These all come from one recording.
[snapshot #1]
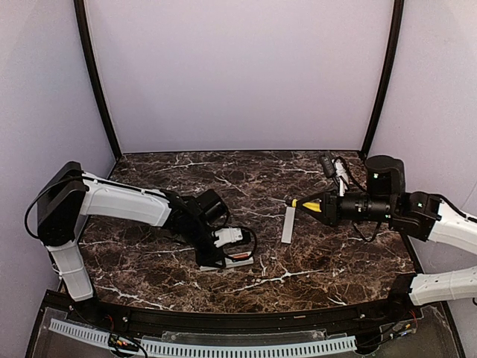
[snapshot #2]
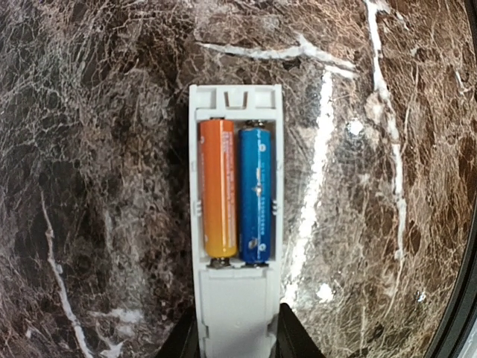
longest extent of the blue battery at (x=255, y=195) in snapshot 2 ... 4.2 centimetres
